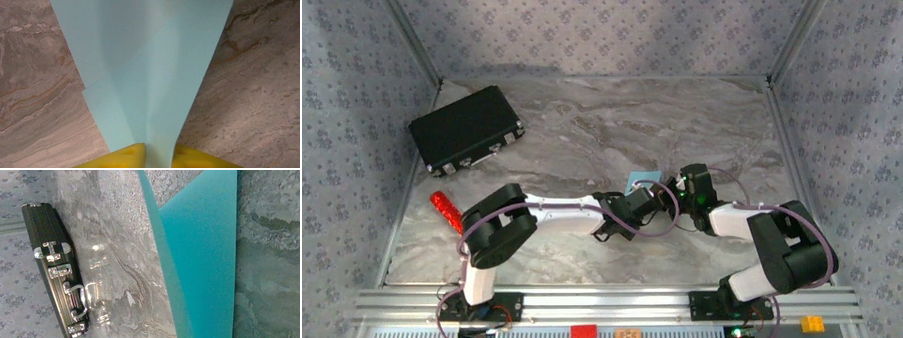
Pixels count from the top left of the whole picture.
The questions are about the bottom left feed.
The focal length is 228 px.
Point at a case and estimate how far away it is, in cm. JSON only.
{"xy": [55, 265], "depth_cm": 44.2}
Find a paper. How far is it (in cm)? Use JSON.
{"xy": [203, 265], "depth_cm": 11.2}
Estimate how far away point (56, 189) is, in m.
0.45
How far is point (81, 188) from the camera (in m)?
0.29
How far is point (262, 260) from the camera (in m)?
0.09
